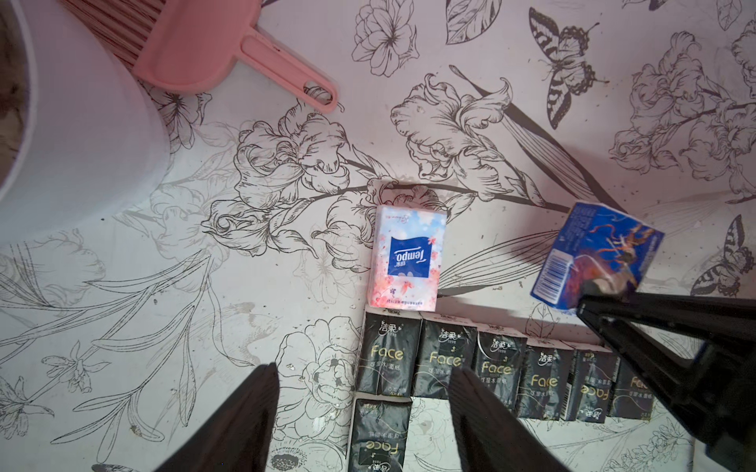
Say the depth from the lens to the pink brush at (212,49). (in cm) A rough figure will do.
roughly 20 centimeters
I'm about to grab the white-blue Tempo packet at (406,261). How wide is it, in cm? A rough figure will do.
roughly 5 centimeters
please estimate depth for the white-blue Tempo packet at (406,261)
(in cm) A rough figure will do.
roughly 20 centimeters
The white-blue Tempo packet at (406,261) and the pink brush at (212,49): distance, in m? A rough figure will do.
roughly 0.21 meters
